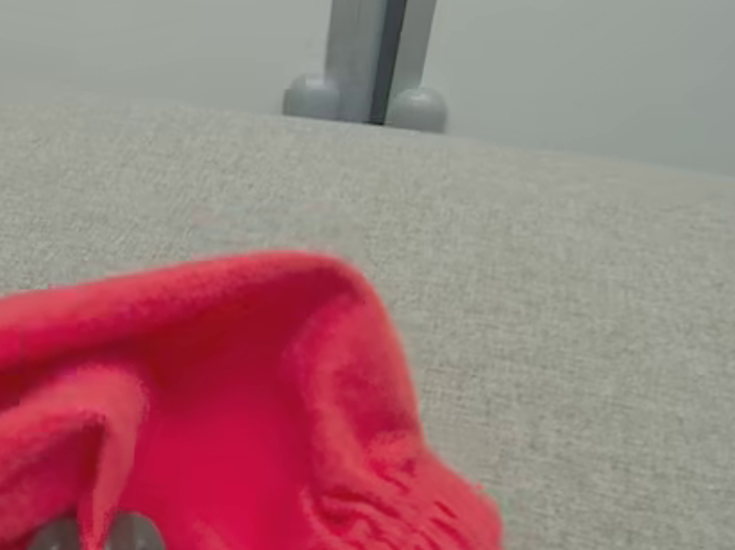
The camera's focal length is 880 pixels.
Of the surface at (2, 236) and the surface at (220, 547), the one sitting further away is the surface at (2, 236).
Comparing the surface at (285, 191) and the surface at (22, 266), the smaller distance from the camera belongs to the surface at (22, 266).
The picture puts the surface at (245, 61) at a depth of 27 inches.
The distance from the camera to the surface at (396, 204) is 12 inches.
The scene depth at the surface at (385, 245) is 11 inches.
